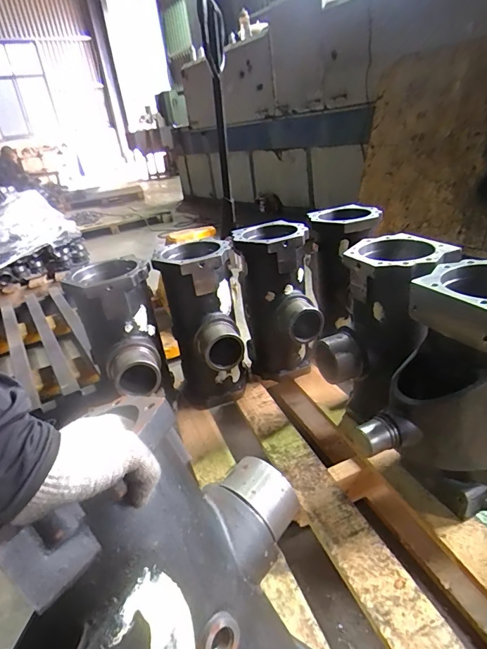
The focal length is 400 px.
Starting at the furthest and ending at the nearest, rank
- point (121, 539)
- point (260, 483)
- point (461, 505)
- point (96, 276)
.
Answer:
point (96, 276)
point (461, 505)
point (260, 483)
point (121, 539)

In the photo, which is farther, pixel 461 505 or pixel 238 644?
pixel 461 505

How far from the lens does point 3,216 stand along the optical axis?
232.3 centimetres

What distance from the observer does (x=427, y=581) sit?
0.729m

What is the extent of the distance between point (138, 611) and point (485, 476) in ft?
2.018

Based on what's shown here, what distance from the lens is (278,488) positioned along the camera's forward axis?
0.489 m

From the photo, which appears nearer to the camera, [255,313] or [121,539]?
[121,539]

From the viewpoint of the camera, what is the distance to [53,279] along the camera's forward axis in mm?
2437

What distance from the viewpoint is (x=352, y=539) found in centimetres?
69.4

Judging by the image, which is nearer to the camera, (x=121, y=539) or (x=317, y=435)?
(x=121, y=539)

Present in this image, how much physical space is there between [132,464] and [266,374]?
848 mm

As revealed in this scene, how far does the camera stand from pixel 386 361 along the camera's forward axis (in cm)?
79.2

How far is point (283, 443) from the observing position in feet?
2.985

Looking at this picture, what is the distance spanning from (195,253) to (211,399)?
387mm

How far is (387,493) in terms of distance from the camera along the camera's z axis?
0.869 metres

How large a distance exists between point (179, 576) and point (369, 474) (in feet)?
1.991

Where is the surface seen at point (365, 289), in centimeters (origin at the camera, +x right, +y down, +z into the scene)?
(23.5, -6.7, 76.6)

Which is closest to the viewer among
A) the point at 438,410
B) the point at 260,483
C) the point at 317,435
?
the point at 260,483

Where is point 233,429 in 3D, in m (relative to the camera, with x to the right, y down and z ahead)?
(-0.027, 0.299, 1.129)

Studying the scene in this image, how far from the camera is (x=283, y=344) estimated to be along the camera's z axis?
1.075m

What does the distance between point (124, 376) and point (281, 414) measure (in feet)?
1.303

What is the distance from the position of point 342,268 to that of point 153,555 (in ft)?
2.898

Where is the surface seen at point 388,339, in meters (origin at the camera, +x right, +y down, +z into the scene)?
(0.286, 0.030, 0.783)
